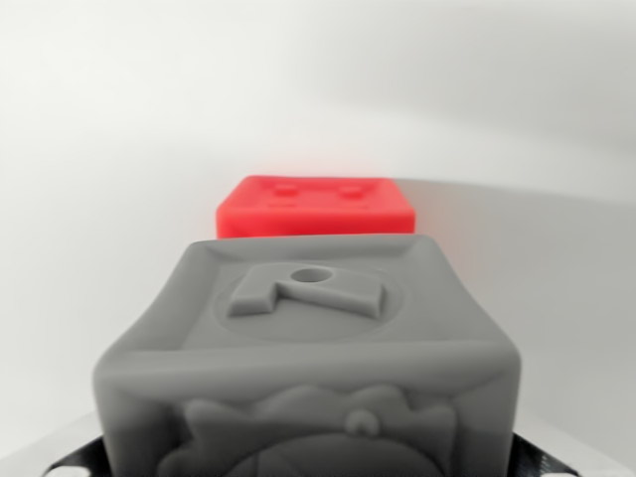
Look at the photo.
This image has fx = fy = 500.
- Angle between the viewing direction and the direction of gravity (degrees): 17
